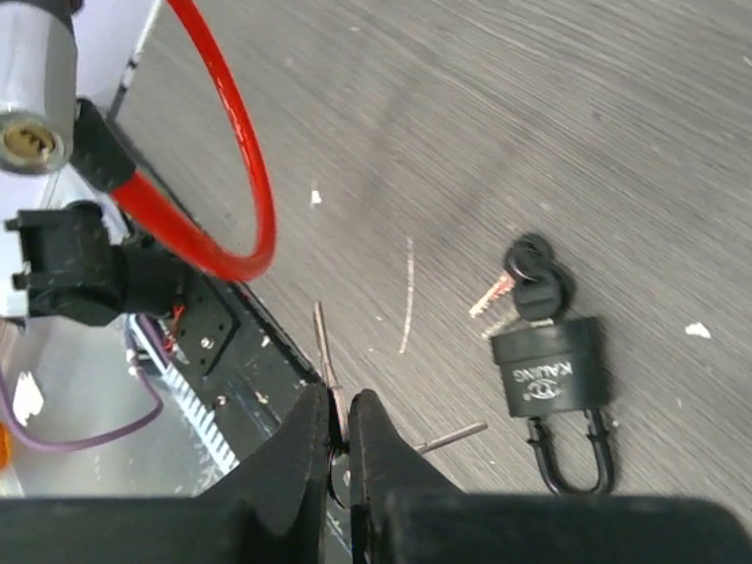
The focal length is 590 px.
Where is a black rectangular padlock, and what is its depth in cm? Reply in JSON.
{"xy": [549, 357], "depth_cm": 30.9}
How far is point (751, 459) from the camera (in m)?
0.274
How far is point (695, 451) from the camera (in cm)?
28.9
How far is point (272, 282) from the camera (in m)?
0.484
